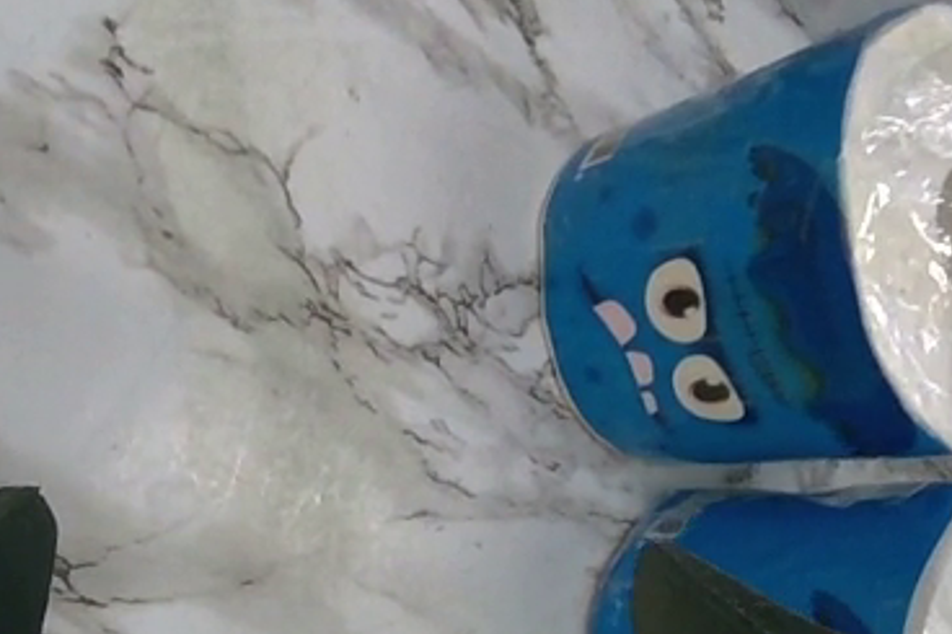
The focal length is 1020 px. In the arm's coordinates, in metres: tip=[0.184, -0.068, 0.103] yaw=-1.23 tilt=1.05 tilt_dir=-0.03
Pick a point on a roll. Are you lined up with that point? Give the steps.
Roll: pixel (821, 262)
Where the gripper would land if lowered straight down: (113, 548)
Offset right in the picture ≈ 0.126 m
Offset up in the picture ≈ 0.062 m
Picture right, in the arm's axes = (cos(yaw), sin(yaw)) = (cos(-1.23), sin(-1.23)) = (0.334, -0.942)
Picture up, in the arm's axes = (-sin(yaw), cos(yaw)) = (0.942, 0.334)
Move = offset right × picture right + offset up × picture up = 0.126 × (0.334, -0.942) + 0.062 × (0.942, 0.334) = (0.100, -0.098) m
Goal = tip + move = (0.184, -0.068) + (0.100, -0.098) = (0.284, -0.166) m
Length of the move = √(0.100² + (-0.098)²) = 0.140 m
Lined up (within 0.02 m)? 0.140 ≥ 0.02, so no
